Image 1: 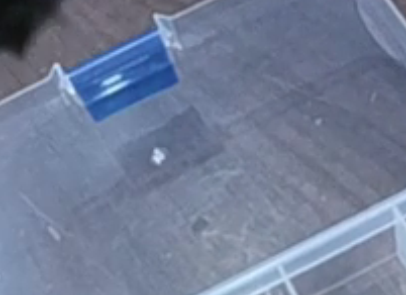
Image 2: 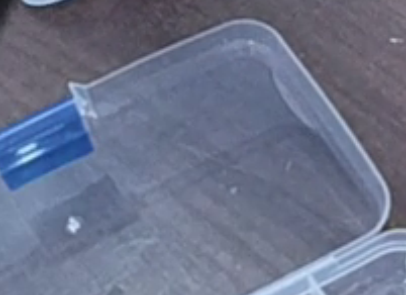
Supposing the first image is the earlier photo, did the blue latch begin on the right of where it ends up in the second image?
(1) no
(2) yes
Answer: 2
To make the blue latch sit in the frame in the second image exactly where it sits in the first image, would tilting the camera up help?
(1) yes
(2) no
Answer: 2
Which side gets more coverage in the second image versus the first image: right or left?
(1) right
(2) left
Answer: 1
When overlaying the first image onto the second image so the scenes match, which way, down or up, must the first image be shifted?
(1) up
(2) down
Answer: 2
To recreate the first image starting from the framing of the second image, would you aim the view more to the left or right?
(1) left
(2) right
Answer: 1
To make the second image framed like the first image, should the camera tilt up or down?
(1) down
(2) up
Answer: 1
